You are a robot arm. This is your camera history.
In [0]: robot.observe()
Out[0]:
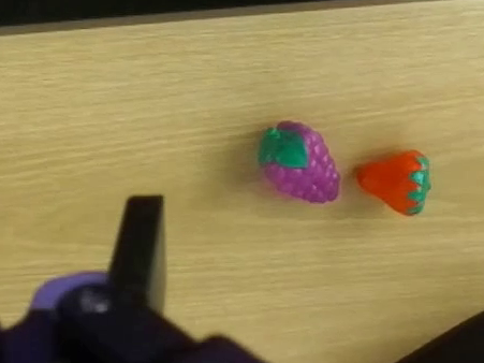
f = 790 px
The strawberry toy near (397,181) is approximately 0.051 metres in width.
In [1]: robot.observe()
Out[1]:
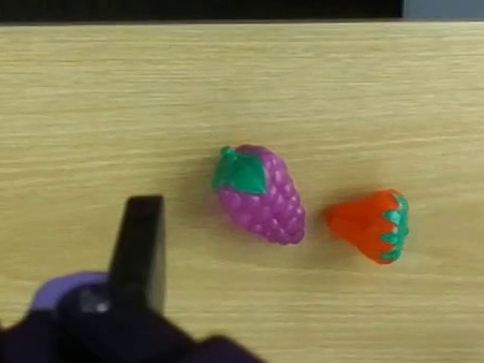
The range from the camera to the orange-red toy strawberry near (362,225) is 0.484 metres.
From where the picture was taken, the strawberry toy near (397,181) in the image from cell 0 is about 0.554 metres away.
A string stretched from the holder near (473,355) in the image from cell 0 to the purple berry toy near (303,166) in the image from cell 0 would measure 0.226 metres.
